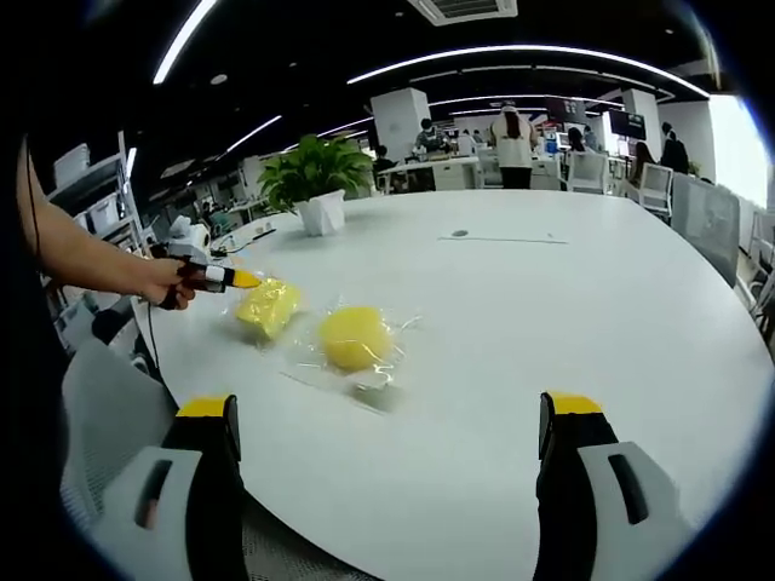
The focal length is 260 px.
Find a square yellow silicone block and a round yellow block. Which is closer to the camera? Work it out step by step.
Square yellow silicone block: at (269, 305), depth ≈ 35.8 cm
Round yellow block: at (354, 335), depth ≈ 26.3 cm
Depths: 26.3 < 35.8
Answer: round yellow block
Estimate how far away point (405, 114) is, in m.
4.827
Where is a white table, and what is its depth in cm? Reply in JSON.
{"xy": [581, 303], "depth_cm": 27.6}
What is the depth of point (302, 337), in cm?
34.3
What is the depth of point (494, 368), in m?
0.233
